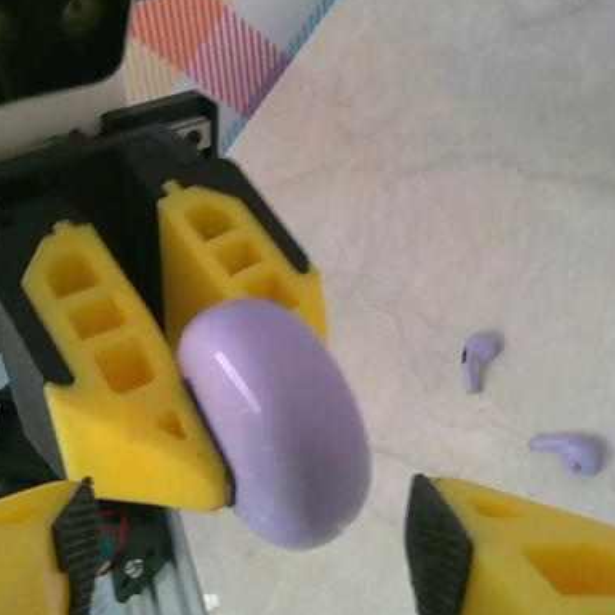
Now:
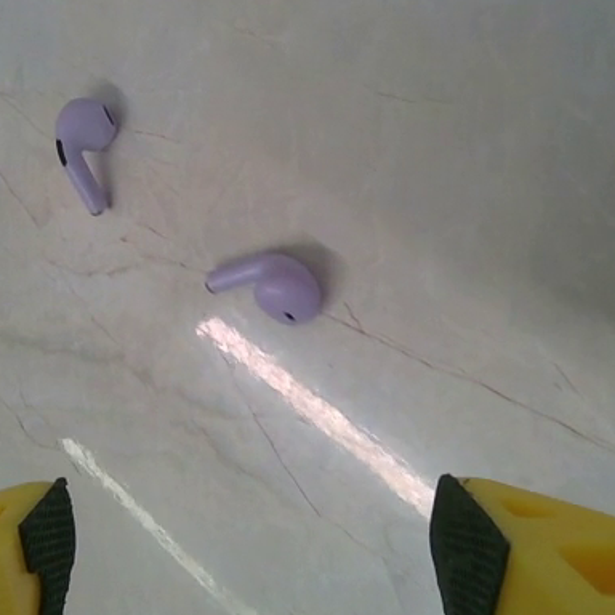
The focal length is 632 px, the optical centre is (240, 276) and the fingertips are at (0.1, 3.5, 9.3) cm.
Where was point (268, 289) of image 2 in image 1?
[568, 448]
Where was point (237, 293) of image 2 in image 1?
[546, 454]
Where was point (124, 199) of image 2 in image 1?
[487, 390]
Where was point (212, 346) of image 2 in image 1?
[521, 480]
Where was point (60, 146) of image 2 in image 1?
[465, 352]
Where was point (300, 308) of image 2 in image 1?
[585, 464]
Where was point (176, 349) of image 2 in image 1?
[497, 477]
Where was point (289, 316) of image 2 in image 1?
[577, 467]
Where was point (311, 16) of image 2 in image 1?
out of view
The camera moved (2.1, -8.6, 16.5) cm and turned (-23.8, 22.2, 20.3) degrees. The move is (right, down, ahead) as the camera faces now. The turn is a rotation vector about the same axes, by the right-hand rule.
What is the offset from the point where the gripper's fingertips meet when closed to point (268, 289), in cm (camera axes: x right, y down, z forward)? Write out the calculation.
In image 1: (568, 448)
Lens distortion: small
Without the rotation = (568, 448) rotated by (23.8, -22.2, -20.3) degrees = (290, 108)
Shift in y = 108 − 289 = -181 px
Pixels from centre = 108 − 276 = -168 px
Depth = (focal length × move down − pixels from centre × move ahead) / shift = (632 × (-8.6) − (-168) × 16.5) / (-181) = (-5435.2 − (-2772)) / (-181) = -2663.2 / (-181) = 14.7 cm
Right of the camera = (x − centre x) × depth / focal length = (268 − 240) × 14.7 / 632 = 0.7 cm
Down from the camera = (y − centre y) × depth / focal length = (289 − 276) × 14.7 / 632 = 0.3 cm
From the fingertips = (right, down, depth) − fingertips = (0.7, 0.3, 14.7) − (0.1, 3.5, 9.3) = (0.6, -3.2, 5.4) cm
Between the fingers? no
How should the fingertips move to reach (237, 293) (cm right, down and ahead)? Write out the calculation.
In image 1: (546, 454)
Lens distortion: small
Without the rotation = (546, 454) rotated by (23.8, -22.2, -20.3) degrees = (274, 120)
Shift in y = 120 − 293 = -173 px
Pixels from centre = 120 − 276 = -156 px
Depth = (focal length × move down − pixels from centre × move ahead) / shift = (632 × (-8.6) − (-156) × 16.5) / (-173) = (-5435.2 − (-2574)) / (-173) = -2861.2 / (-173) = 16.5 cm
Right of the camera = (x − centre x) × depth / focal length = (237 − 240) × 16.5 / 632 = -0.1 cm
Down from the camera = (y − centre y) × depth / focal length = (293 − 276) × 16.5 / 632 = 0.4 cm
From the fingertips = (right, down, depth) − fingertips = (-0.1, 0.4, 16.5) − (0.1, 3.5, 9.3) = (-0.2, -3.1, 7.2) cm
Between the fingers? no
